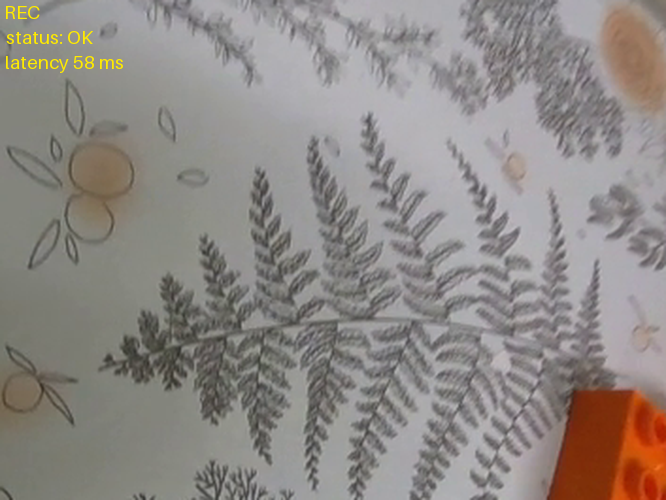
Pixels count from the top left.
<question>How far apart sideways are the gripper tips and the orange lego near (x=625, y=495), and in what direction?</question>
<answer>right 3.1 in</answer>
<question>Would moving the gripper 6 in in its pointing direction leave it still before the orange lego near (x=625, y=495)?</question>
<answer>no</answer>
